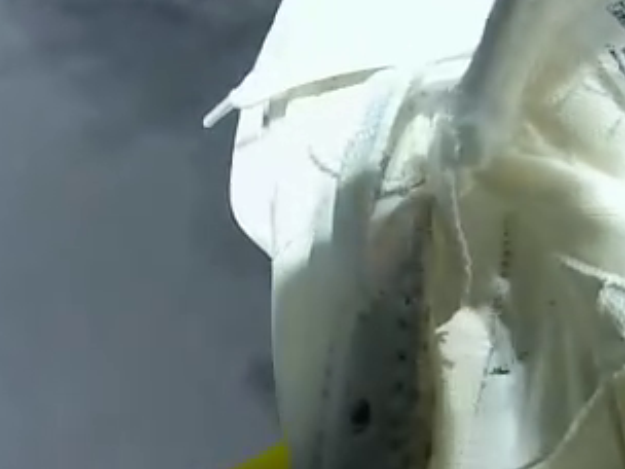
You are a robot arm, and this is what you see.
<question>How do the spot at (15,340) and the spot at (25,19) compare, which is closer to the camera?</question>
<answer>The spot at (15,340).</answer>
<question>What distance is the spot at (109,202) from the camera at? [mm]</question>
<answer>249 mm.</answer>
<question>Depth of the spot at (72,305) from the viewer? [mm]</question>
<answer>238 mm.</answer>
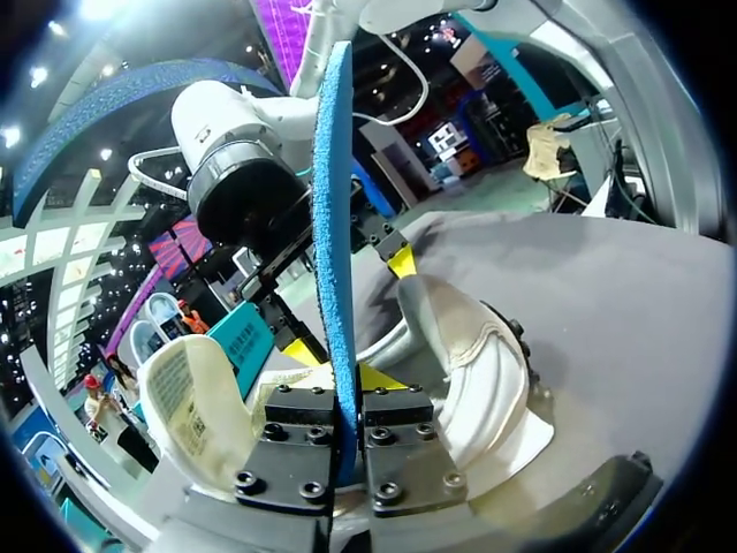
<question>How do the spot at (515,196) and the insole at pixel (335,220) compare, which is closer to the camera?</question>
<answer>The insole at pixel (335,220).</answer>
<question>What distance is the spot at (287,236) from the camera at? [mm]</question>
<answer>186 mm.</answer>
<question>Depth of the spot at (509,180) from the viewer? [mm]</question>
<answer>2989 mm.</answer>
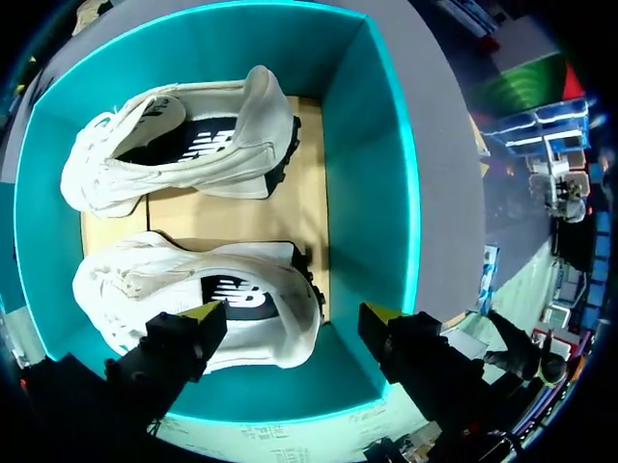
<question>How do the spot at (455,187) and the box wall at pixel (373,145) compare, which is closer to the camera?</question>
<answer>The box wall at pixel (373,145).</answer>
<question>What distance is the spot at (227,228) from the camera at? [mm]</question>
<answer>208 mm.</answer>
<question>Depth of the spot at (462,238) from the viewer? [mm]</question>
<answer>283 mm.</answer>
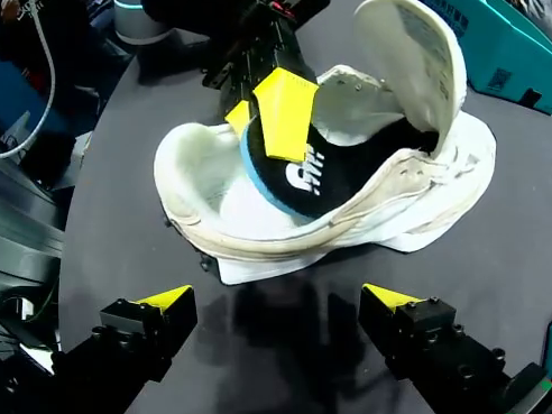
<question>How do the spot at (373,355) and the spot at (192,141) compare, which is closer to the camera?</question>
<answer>The spot at (192,141).</answer>
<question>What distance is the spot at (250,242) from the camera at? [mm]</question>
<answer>113 mm.</answer>
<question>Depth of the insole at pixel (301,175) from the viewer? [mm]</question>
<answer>111 mm.</answer>
